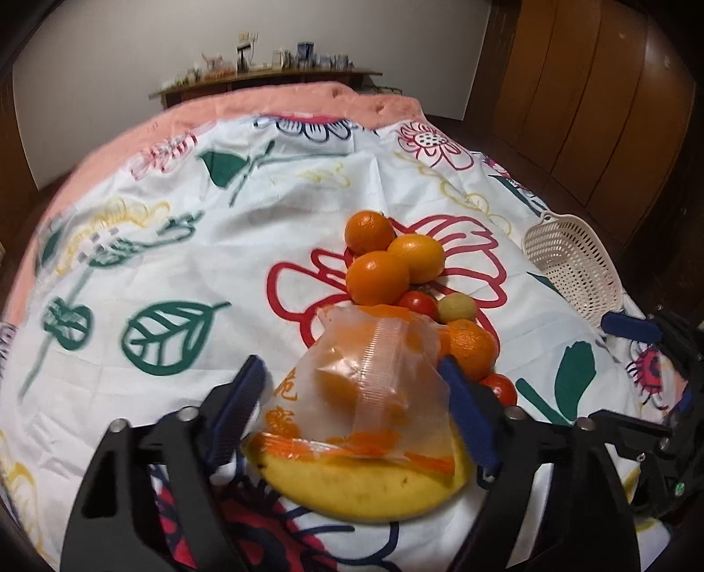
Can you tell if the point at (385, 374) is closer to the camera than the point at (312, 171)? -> yep
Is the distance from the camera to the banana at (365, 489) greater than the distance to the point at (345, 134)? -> nope
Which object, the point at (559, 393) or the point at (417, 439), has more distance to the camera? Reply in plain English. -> The point at (559, 393), I'd say.
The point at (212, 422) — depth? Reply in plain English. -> About 6.7 cm.
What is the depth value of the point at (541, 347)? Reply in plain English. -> Maybe 14.9 cm.
